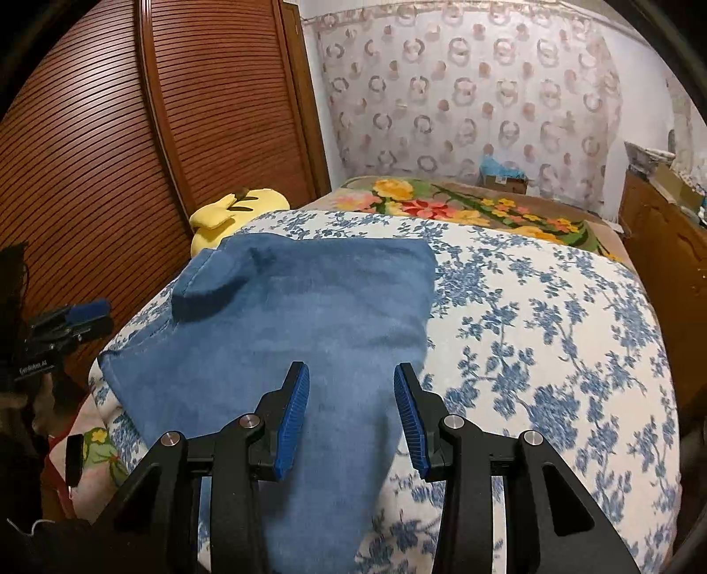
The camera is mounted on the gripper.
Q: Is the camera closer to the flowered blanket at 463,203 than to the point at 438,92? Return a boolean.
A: true
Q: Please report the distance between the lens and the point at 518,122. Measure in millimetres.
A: 1253 millimetres
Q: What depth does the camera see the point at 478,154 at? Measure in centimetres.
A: 155 centimetres
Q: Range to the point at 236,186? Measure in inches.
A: 36 inches
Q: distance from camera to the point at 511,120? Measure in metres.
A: 1.27 metres
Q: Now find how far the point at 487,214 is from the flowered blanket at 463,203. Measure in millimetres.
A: 135 millimetres
